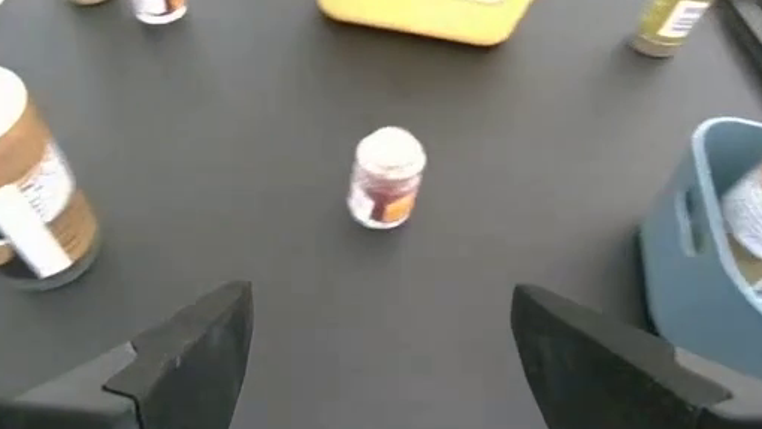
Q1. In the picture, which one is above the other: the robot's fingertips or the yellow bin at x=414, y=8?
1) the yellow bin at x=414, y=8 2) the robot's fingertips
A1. 1

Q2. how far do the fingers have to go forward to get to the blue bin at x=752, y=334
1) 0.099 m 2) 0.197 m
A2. 1

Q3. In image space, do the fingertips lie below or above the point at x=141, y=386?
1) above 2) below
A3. 1

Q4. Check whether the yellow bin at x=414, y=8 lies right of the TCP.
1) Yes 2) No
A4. 1

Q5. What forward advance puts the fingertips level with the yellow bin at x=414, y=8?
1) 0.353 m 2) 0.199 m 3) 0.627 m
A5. 1

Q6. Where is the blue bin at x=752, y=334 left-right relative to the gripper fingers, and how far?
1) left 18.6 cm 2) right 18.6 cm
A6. 2

